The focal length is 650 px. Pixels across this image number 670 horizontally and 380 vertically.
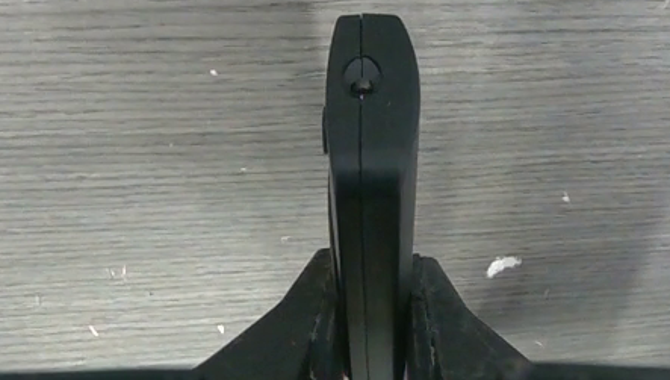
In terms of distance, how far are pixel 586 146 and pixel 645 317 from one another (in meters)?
0.073

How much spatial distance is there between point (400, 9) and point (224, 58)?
0.133 feet

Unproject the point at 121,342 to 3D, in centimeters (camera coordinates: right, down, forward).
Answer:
(-6.0, 4.3, 19.0)

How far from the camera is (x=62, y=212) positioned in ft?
0.545

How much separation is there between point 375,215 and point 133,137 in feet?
0.284

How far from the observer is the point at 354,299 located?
10.1 cm

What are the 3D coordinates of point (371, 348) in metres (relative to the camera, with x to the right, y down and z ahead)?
(0.006, 0.027, 0.111)

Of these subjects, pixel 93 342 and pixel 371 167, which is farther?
pixel 93 342

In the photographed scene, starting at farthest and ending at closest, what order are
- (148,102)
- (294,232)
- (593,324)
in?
(593,324) > (294,232) > (148,102)

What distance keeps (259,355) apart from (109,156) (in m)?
0.087

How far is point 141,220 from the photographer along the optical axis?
0.169 meters

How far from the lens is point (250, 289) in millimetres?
184

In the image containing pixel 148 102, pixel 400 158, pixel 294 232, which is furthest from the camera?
pixel 294 232

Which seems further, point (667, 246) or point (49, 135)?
point (667, 246)

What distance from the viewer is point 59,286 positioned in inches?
7.01

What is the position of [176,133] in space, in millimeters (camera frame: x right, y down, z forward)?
(-37, -13, 157)

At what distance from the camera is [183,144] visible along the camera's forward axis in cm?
15.9

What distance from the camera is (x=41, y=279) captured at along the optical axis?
176 mm

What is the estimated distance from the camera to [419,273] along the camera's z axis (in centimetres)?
12.9

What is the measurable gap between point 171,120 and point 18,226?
0.160 ft

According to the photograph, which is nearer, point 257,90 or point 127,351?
point 257,90

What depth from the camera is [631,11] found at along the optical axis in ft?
0.490

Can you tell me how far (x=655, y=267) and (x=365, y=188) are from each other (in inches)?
5.70
